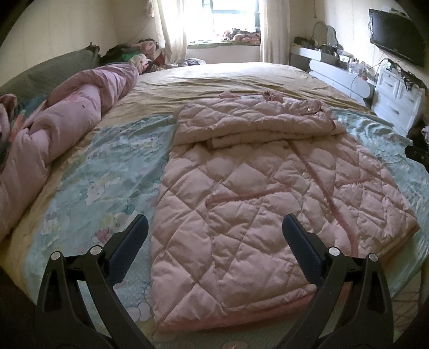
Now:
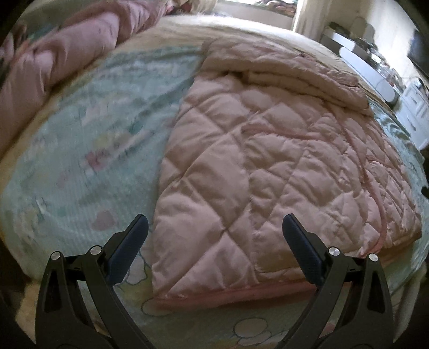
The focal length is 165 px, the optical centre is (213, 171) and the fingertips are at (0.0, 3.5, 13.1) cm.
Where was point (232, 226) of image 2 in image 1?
[201, 279]
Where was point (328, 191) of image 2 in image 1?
[280, 240]
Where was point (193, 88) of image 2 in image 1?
[168, 168]
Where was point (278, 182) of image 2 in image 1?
[234, 242]
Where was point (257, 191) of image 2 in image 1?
[218, 252]
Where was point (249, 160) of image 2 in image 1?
[211, 229]
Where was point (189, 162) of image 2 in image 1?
[167, 238]
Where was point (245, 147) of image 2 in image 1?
[208, 218]
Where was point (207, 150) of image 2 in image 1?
[178, 229]
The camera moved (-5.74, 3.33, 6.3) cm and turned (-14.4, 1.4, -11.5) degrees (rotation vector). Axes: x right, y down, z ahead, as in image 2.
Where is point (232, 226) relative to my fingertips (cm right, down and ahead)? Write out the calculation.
In image 1: (201, 279)
Lens distortion: too large to triangulate
Depth ~ 12.9 cm
Right of the camera ~ 1.5 cm
Down from the camera ~ 4.5 cm
Offset = (right, down, depth) - fingertips = (1.5, 4.5, 12.9) - (0.0, 3.5, 13.1) = (1.5, 1.0, -0.2) cm
Between the fingers? yes
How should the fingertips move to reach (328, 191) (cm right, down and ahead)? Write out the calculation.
In image 1: (280, 240)
Lens distortion: too large to triangulate
Depth ~ 15.2 cm
Right of the camera ~ 12.9 cm
Down from the camera ~ 2.3 cm
Offset = (right, down, depth) - fingertips = (12.9, 2.3, 15.2) - (0.0, 3.5, 13.1) = (12.9, -1.2, 2.1) cm
Between the fingers? no
